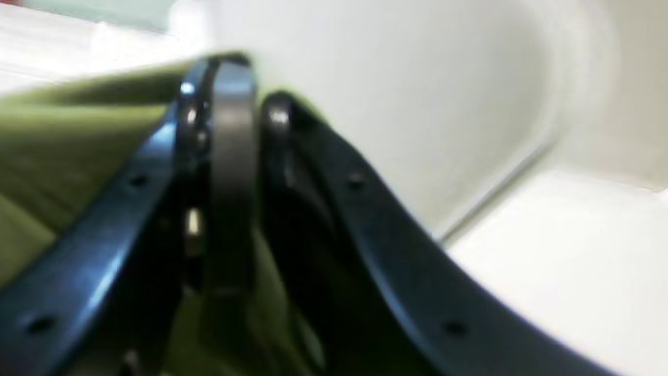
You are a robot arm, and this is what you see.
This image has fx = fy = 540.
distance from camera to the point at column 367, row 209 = 7.9 centimetres
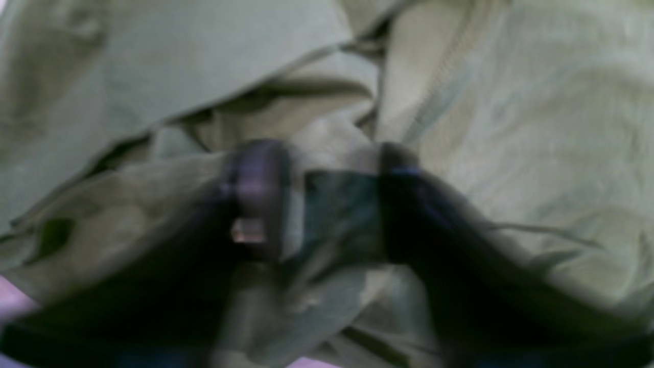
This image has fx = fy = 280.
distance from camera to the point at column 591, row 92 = 11.9 centimetres
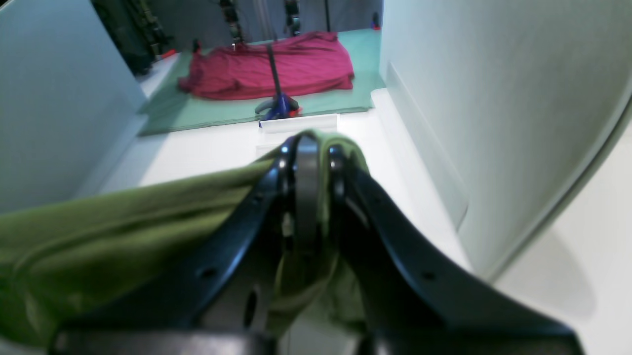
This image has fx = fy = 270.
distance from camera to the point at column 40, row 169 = 56.5 centimetres
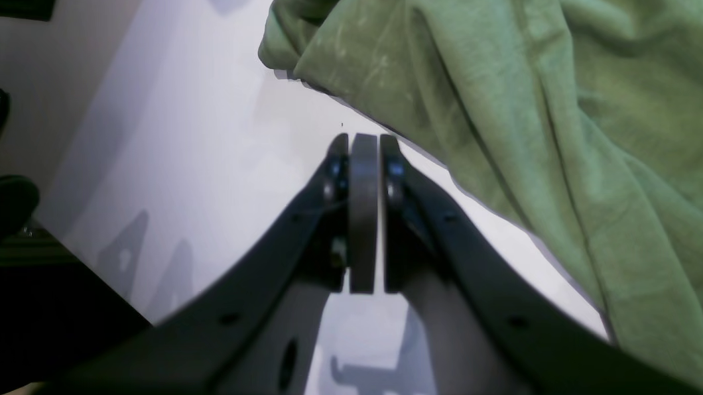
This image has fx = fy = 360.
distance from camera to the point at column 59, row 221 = 49.4 centimetres
